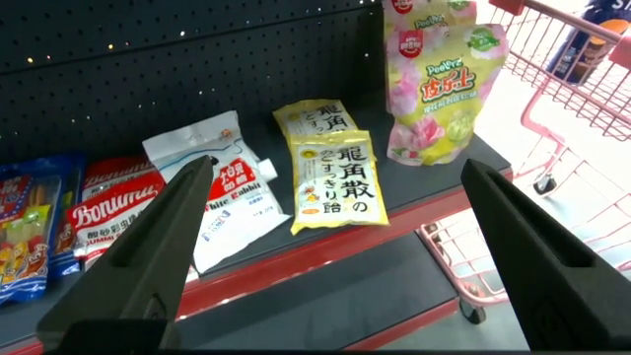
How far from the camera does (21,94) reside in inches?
17.75

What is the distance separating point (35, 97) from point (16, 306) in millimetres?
284

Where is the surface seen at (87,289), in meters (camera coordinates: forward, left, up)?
(0.071, 0.050, -0.023)

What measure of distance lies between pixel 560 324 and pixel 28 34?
0.591 meters

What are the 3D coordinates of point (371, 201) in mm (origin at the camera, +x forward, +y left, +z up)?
(452, -80, -25)

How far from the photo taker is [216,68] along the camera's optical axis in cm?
53.2

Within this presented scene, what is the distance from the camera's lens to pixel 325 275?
2.743 ft

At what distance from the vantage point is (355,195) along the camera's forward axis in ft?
1.502

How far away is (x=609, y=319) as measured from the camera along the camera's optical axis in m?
0.066

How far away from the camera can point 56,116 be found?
1.591 ft

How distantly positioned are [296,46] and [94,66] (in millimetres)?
310

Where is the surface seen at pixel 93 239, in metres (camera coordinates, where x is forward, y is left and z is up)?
(0.400, 0.275, -0.068)

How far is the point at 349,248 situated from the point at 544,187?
94.3cm

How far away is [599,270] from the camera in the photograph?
0.254 feet

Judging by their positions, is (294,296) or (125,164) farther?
(294,296)

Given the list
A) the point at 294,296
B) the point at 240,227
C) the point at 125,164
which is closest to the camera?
the point at 240,227

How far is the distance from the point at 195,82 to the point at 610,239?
1.359 meters

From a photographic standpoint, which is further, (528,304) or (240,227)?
(240,227)

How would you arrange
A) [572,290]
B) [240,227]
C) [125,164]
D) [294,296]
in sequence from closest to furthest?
[572,290], [240,227], [125,164], [294,296]

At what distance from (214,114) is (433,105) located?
371mm

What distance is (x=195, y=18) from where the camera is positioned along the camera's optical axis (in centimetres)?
47.4

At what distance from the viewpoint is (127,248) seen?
0.083 m

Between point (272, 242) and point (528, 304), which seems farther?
point (272, 242)
